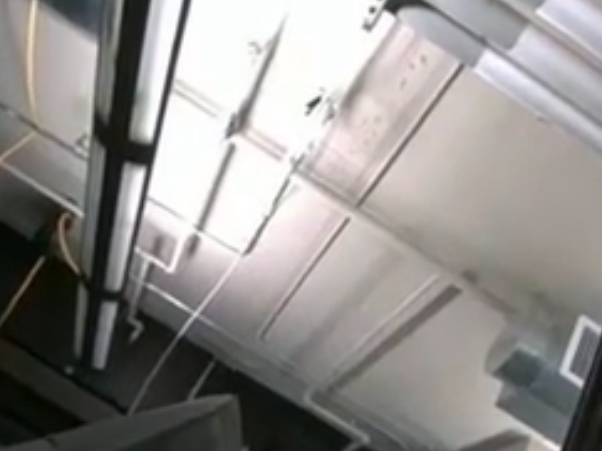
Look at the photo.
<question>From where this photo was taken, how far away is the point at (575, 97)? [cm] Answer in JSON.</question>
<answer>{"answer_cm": 176.7}</answer>
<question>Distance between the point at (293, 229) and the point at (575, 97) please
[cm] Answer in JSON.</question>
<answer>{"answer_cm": 209.1}</answer>
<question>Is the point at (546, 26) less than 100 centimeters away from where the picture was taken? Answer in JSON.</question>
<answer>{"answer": false}</answer>
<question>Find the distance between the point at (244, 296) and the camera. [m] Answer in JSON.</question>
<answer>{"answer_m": 4.450}</answer>
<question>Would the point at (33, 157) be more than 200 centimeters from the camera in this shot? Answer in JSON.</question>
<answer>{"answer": true}</answer>
